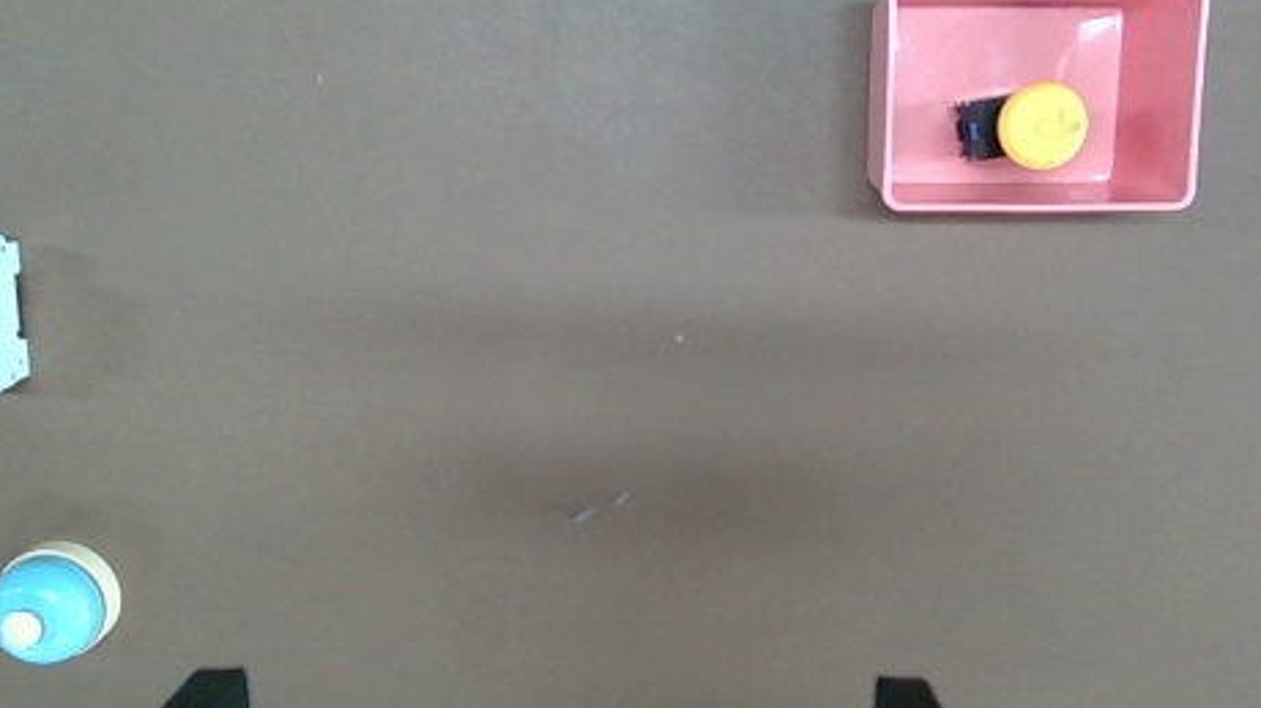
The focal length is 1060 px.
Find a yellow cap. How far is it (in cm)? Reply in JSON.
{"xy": [1046, 121], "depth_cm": 46.7}
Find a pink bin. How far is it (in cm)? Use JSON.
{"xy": [958, 28], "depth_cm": 53.7}
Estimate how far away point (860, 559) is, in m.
0.586
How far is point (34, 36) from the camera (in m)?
0.537
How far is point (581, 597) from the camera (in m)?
0.589
